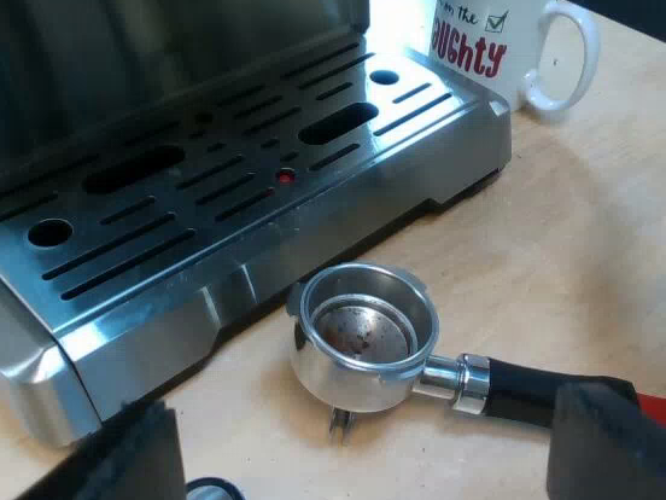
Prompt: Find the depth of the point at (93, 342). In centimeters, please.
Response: 29.6 cm

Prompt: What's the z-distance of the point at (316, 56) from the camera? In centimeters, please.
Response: 47.1 cm

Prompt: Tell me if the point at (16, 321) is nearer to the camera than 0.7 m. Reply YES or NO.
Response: YES

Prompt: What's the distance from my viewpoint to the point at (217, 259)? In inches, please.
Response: 13.2 in

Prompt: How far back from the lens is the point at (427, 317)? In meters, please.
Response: 0.309 m

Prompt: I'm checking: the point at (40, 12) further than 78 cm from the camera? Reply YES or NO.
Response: NO

